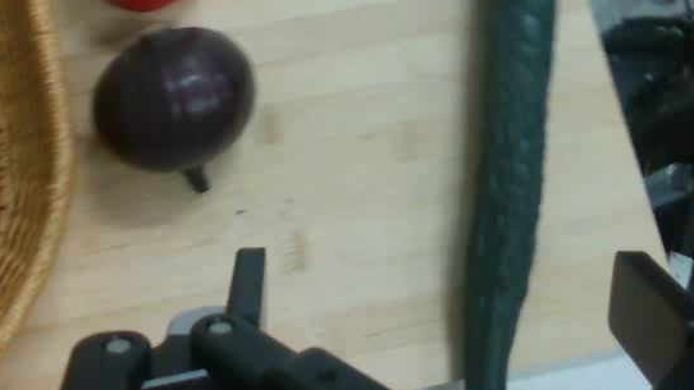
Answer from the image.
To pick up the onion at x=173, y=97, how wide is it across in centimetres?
7.1
